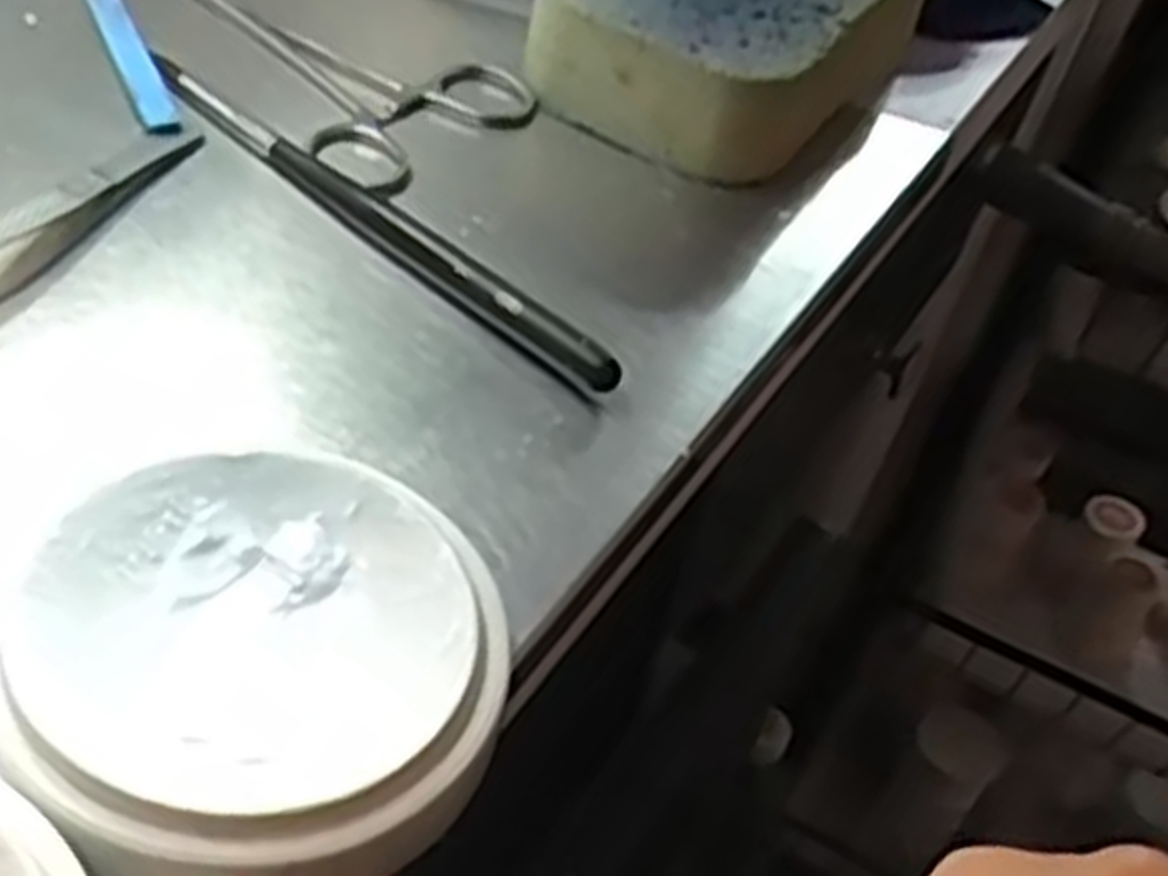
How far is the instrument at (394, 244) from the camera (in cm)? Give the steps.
Opposite edges: (157, 63), (617, 389)
Physical span ~ 13.9 cm
Apparent span = sqrt((617 - 157)**2 + (389 - 63)**2) = 564 px
Focal length ~ 1440 px
Depth = focal length * physical span / apparent span = 1440 * 13.9 / 564 = 35.5 cm
